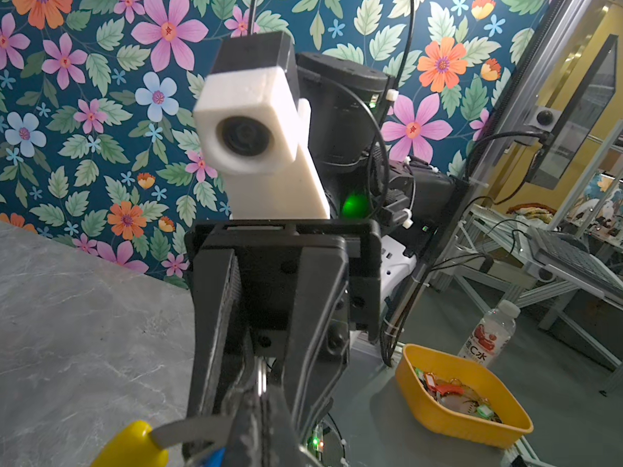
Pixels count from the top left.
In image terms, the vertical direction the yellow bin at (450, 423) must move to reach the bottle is up.
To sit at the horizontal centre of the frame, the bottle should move left.
